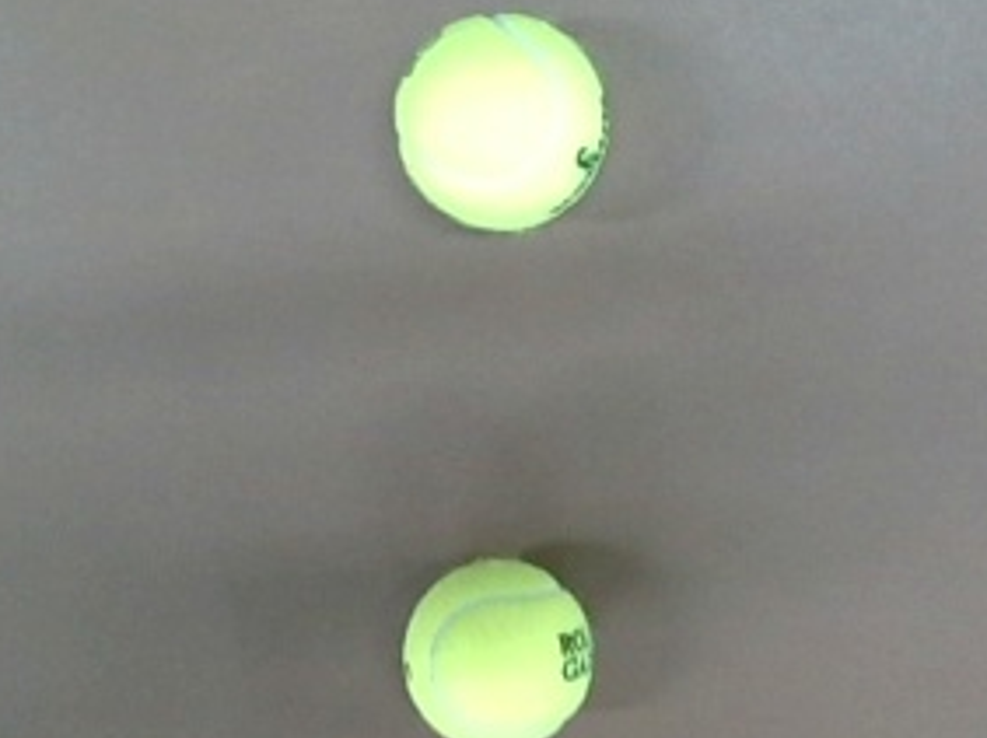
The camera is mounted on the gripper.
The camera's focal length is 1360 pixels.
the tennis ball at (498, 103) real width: 2.6 inches
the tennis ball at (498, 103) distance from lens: 16.0 inches
